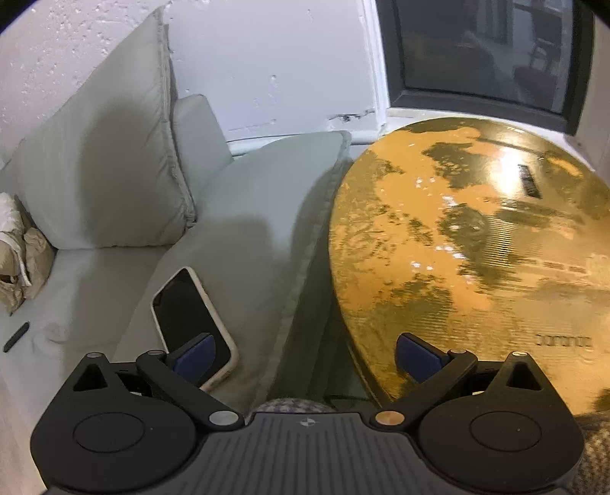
Q: how far between the grey cushion seen at (x=259, y=229) and the phone seen at (x=191, y=311)
A: 2.3 cm
B: 13.5 cm
C: 4.2 cm
D: 7.5 cm
A: B: 13.5 cm
Q: Range to the point at (x=536, y=141)?
A: 39.8 cm
B: 76.4 cm
C: 20.7 cm
A: C: 20.7 cm
Q: What depth does the camera see the phone seen at (x=191, y=311) at?
A: 30.1 cm
B: 20.0 cm
C: 13.3 cm
D: 45.2 cm
A: A: 30.1 cm
Q: Report the depth value at the point at (x=262, y=68).
A: 41.7 cm
B: 21.7 cm
C: 80.4 cm
A: A: 41.7 cm
Q: Depth of the grey cushion seen at (x=259, y=229) from the viewer?
A: 18.8 cm
B: 36.0 cm
A: B: 36.0 cm
Q: Quick one: depth of the point at (x=428, y=278)?
A: 27.9 cm
B: 44.8 cm
C: 10.8 cm
D: 17.3 cm
A: D: 17.3 cm
Q: Compute the norm of the vector from the point at (x=428, y=278) to the point at (x=187, y=221).
A: 42.0 cm
B: 70.3 cm
A: A: 42.0 cm
Q: Which one is less deep in the scene, the point at (x=363, y=292) or the point at (x=286, y=233)?
A: the point at (x=286, y=233)
B: the point at (x=363, y=292)
A: B: the point at (x=363, y=292)
